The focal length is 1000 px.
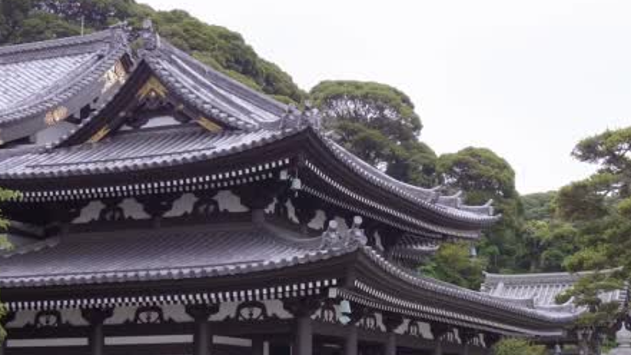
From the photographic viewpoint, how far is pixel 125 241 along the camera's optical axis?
24248 millimetres

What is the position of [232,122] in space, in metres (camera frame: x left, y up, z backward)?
(2.00, 1.33, -24.23)

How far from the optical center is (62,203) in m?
24.9

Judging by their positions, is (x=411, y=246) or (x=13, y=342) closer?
(x=13, y=342)

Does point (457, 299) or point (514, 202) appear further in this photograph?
point (514, 202)

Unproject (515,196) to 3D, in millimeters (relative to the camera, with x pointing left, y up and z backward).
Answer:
(-14715, -1416, -73105)

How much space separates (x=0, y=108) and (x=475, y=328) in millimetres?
15403

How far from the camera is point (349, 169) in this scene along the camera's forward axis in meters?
23.3

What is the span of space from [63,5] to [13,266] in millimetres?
46680

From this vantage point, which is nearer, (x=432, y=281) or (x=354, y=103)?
(x=432, y=281)

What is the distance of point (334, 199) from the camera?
975 inches

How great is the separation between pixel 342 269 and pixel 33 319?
330 inches

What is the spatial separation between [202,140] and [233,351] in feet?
17.0

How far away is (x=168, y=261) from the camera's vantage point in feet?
71.9

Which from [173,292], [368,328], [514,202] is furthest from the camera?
[514,202]

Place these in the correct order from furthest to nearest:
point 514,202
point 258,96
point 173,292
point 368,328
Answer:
point 514,202
point 258,96
point 368,328
point 173,292

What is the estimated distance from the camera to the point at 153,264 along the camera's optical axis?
2180cm

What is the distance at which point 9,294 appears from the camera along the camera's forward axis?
22.1 m

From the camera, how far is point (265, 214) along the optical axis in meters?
23.5

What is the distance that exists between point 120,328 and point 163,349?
4.01ft

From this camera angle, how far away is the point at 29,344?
77.4 feet

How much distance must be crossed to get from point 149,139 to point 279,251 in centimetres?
601

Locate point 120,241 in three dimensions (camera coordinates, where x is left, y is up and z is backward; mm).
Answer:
(4706, -1542, -24314)
